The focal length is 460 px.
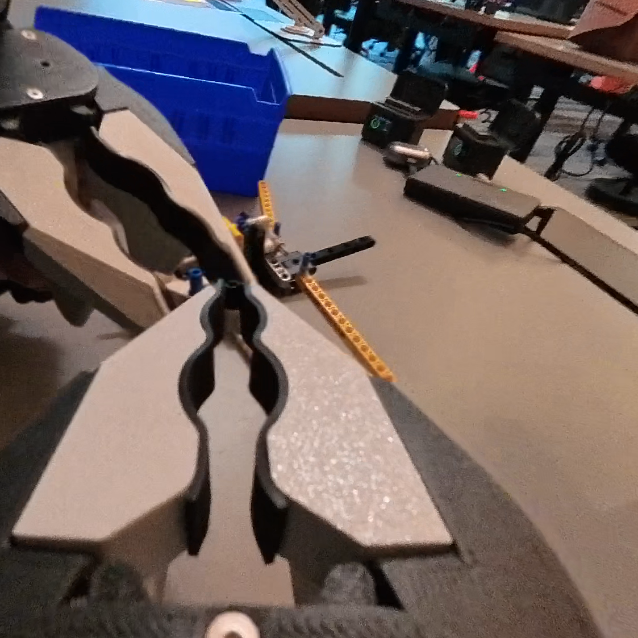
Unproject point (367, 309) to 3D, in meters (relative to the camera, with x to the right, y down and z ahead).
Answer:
(0.032, -0.007, 0.362)

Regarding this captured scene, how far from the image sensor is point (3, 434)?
0.198m

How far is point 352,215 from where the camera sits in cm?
48.9

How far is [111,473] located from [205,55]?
0.589 meters

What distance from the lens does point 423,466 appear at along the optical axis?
79 mm

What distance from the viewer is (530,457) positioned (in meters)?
0.290

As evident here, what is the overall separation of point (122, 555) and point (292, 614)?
0.99 inches

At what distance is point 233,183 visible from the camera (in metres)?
0.448

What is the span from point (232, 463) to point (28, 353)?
0.444 ft

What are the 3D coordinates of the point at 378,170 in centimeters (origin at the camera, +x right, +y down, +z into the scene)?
(6.6, -18.9, 61.0)

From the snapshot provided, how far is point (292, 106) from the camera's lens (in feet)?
2.345

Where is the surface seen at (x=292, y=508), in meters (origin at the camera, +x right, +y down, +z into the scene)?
(-0.005, 0.028, 0.069)

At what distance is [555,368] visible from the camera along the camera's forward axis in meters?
0.366

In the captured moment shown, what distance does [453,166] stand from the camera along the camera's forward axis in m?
0.665

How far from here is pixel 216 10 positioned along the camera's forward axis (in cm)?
125.9
